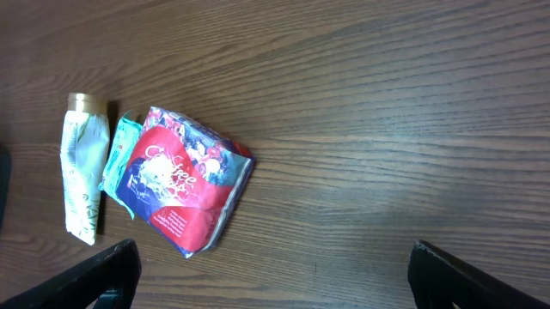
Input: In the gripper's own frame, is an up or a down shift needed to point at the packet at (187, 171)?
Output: down
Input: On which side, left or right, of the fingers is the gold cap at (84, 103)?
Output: left
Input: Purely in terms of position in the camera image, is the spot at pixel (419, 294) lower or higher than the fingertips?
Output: lower
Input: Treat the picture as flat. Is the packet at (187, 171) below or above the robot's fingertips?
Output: above
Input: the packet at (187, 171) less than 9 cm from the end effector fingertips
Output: no
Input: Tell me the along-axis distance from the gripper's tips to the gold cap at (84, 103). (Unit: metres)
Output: 0.305
